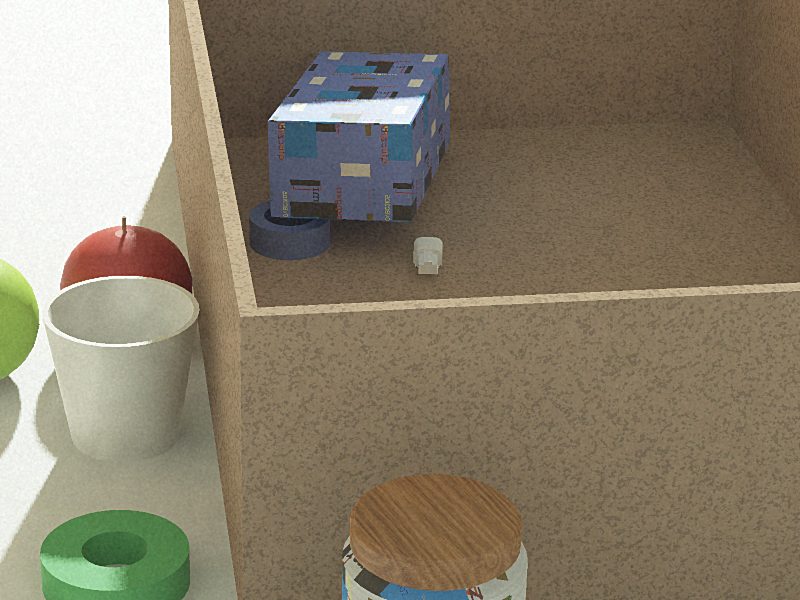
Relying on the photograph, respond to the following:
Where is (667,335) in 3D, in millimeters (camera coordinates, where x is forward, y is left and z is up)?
(1070, -120, -16)

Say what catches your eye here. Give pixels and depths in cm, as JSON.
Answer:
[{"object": "box", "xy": [360, 137], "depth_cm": 144.2}]

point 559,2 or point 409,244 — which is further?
point 559,2

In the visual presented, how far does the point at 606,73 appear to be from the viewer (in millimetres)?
1656

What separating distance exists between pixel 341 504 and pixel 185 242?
0.443 metres

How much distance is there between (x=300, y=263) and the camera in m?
1.465

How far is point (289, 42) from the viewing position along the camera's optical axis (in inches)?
63.50

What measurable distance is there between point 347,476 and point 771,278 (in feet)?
1.526

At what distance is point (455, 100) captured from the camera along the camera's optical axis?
5.411ft

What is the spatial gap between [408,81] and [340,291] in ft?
0.559

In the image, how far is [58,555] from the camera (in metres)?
1.139

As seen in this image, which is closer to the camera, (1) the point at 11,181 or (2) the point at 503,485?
(2) the point at 503,485

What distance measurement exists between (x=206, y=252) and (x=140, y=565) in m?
0.209

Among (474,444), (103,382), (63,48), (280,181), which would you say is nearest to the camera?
(474,444)

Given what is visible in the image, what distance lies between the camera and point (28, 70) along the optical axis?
175.2 centimetres

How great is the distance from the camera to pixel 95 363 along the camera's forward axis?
1217mm

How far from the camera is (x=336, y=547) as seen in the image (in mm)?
1096

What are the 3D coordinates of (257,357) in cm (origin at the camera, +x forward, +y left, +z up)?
(104.6, 6.3, -2.5)
